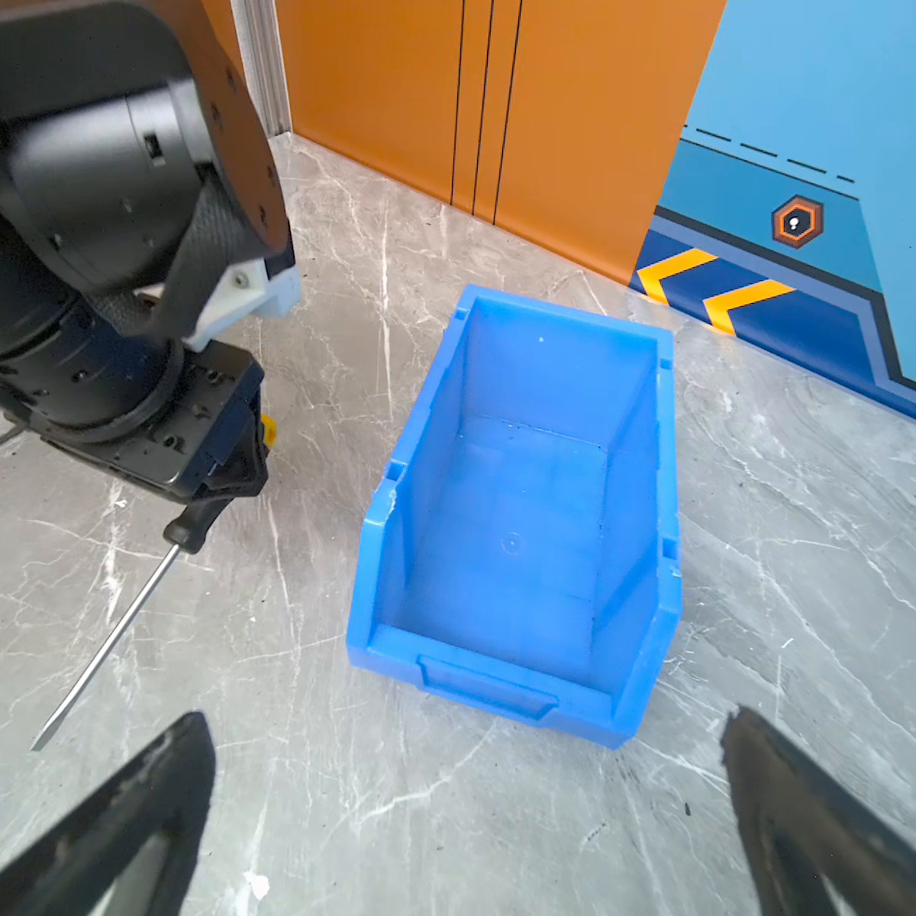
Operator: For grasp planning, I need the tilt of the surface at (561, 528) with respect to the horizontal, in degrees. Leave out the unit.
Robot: 3
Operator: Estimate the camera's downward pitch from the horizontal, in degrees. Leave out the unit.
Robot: 51
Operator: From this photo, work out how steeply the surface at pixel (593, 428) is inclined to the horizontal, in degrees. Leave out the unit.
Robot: 84
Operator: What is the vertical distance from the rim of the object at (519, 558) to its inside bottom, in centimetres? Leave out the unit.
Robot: 10.9
